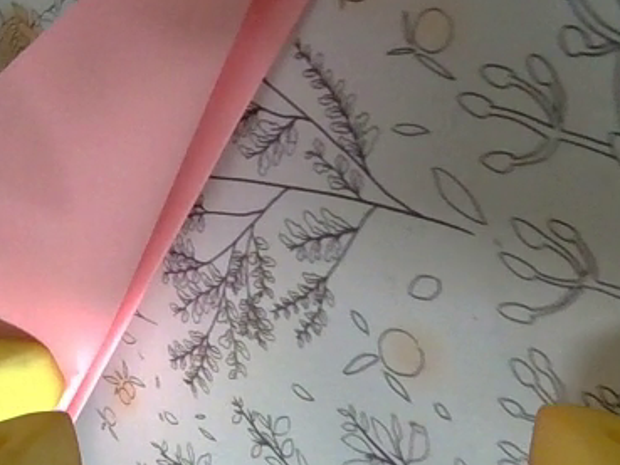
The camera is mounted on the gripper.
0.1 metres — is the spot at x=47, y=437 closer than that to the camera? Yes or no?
yes

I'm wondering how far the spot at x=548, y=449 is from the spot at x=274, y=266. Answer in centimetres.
About 6.2 centimetres.

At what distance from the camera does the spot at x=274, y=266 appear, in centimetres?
Somewhere near 13.3 centimetres.

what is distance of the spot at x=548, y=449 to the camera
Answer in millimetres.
I'd say 90 millimetres.

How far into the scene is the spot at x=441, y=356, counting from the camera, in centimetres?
Roughly 11.2 centimetres from the viewpoint.

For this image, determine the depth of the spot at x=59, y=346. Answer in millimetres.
It's 149 millimetres away.

